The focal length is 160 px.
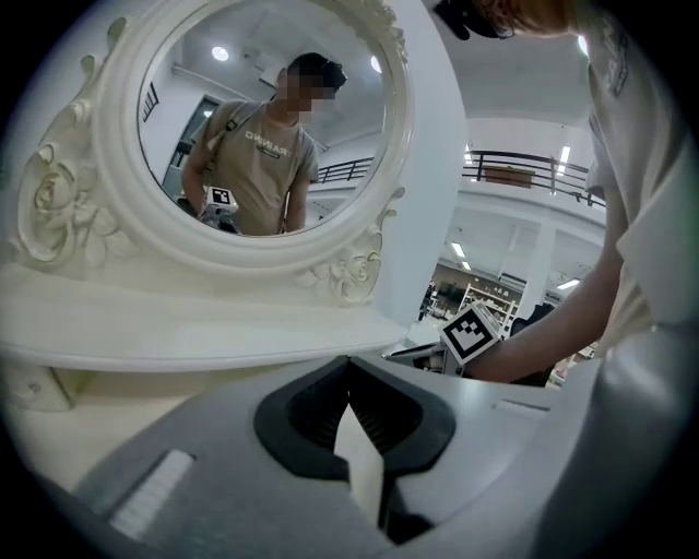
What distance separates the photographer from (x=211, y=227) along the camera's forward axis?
0.169 metres

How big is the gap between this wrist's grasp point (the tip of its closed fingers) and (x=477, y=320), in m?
0.191

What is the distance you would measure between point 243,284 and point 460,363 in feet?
1.081

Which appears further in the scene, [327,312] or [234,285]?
[327,312]

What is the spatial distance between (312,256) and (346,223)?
8.9cm

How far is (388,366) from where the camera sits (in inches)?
3.48

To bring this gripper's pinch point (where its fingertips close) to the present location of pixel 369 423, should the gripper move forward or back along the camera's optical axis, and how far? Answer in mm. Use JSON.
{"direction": "back", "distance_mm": 31}

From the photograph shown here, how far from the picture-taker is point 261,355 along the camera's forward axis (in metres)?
0.151

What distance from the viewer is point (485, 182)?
203.0cm

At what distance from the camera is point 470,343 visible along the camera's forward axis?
190 mm

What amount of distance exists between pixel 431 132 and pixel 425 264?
53.9cm

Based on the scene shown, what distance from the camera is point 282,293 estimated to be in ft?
0.881

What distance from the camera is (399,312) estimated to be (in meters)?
0.683

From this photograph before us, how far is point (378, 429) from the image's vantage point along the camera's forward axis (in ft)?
0.238

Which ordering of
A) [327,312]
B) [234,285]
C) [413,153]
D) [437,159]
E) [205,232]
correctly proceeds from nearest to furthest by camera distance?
1. [205,232]
2. [234,285]
3. [327,312]
4. [413,153]
5. [437,159]

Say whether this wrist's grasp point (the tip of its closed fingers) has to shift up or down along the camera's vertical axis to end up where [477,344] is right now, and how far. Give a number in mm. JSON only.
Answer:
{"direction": "down", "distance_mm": 39}

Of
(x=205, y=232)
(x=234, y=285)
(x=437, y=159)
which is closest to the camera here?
(x=205, y=232)

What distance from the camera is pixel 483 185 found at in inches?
81.08

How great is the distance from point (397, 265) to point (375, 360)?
0.468 m

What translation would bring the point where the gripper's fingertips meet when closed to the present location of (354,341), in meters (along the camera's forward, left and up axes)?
(0.143, -0.001, -0.050)

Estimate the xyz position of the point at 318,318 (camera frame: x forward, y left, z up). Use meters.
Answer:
(0.289, 0.055, -0.074)

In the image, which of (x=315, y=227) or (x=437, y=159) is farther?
(x=437, y=159)

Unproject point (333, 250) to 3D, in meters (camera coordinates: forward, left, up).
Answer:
(0.296, 0.028, 0.048)

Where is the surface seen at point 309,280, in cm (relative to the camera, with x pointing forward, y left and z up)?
(29.8, 7.2, -0.6)

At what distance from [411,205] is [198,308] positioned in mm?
564

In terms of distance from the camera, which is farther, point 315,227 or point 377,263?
point 377,263

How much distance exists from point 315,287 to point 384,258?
0.243m
